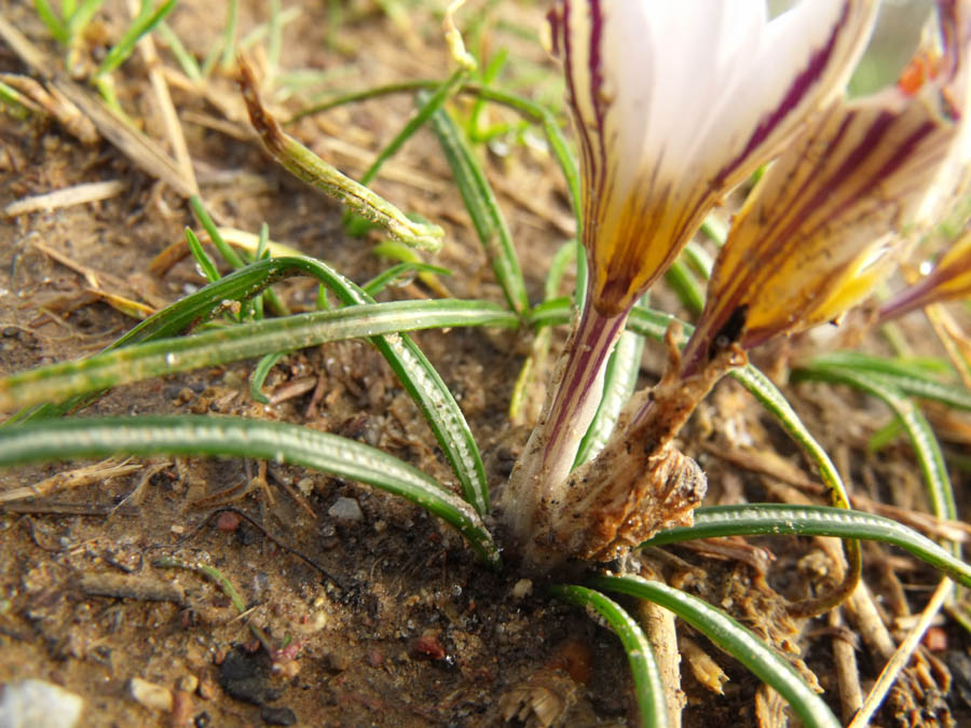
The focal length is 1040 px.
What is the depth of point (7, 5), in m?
0.149
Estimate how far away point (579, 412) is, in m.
0.096
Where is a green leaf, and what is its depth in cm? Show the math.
Position in the image: (483, 210)
Edge pixels: (440, 111), (524, 310)
Apparent size = √((524 − 440)² + (310 − 111)²) = 216 px
Actual size ≈ 2.7 cm
Depth = focal length × actual size ÷ apparent size = 1040 × 2.7 ÷ 216 = 13.0 cm
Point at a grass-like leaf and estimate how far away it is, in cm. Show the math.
Position in the image: (350, 297)
Edge pixels: (0, 383), (457, 404)
Apparent size = √((457 − 0)² + (404 − 383)²) = 457 px
Actual size ≈ 4.6 cm
Depth = focal length × actual size ÷ apparent size = 1040 × 4.6 ÷ 457 = 10.5 cm
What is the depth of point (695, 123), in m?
0.077
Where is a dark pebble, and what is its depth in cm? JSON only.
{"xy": [246, 678], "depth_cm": 9.4}
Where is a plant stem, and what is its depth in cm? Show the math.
Position in the image: (560, 423)
Edge pixels: (515, 539), (605, 317)
Apparent size = √((605 − 515)² + (539 − 317)²) = 240 px
Actual size ≈ 2.3 cm
Depth = focal length × actual size ÷ apparent size = 1040 × 2.3 ÷ 240 = 10.0 cm
